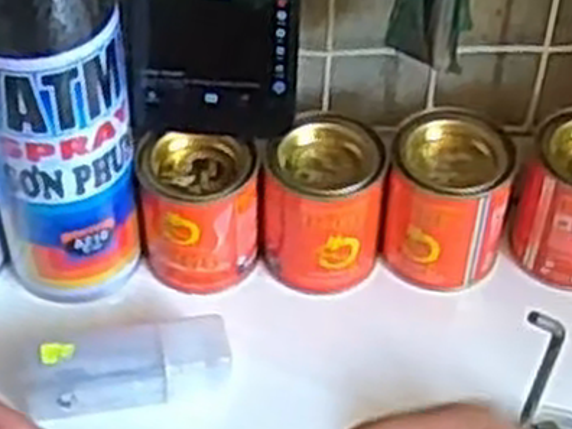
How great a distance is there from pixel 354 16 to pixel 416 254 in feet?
0.397

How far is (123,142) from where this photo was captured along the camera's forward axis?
502mm

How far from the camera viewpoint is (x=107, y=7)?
0.457 m

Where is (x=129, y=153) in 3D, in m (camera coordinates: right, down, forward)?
(-0.069, -0.027, 0.508)

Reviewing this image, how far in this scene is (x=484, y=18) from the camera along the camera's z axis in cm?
57.9

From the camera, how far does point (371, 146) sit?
0.537 meters

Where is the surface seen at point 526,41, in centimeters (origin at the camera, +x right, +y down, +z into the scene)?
(11.8, -8.6, 58.4)

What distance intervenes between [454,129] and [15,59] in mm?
205

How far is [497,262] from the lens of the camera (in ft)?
1.882

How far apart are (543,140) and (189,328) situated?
184 mm

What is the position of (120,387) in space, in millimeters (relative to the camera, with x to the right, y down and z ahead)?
(-71, 75, 496)

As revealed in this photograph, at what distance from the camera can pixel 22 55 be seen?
44.6cm

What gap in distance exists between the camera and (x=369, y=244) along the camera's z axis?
0.553m

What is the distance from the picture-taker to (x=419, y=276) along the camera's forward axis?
1.819 feet

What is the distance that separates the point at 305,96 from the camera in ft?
1.916
